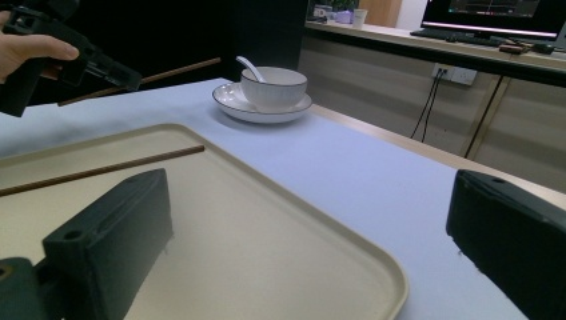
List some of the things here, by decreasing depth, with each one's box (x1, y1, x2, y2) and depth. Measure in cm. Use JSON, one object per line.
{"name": "white cup", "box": [352, 9, 367, 28], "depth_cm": 149.3}
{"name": "white power socket", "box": [431, 63, 477, 85], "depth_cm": 136.0}
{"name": "black keyboard", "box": [410, 29, 505, 47], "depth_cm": 131.5}
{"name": "white saucer", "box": [212, 83, 312, 123], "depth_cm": 55.0}
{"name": "white bowl", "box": [240, 67, 307, 113], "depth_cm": 47.6}
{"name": "beige tray", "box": [0, 125, 408, 320], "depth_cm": 25.7}

